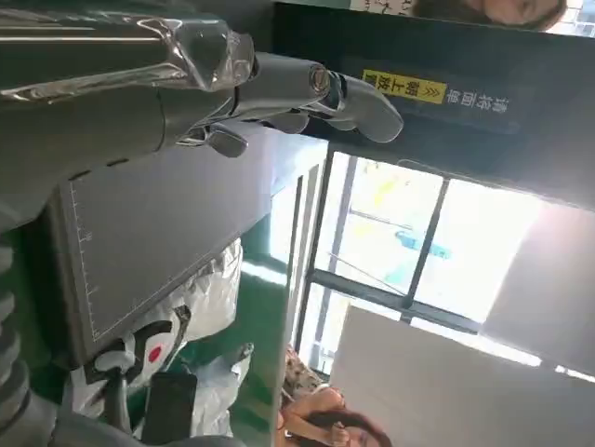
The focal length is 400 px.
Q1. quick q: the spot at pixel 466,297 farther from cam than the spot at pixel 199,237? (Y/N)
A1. Y

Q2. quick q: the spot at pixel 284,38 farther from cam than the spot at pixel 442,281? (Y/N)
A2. N

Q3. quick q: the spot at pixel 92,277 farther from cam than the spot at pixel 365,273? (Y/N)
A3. N

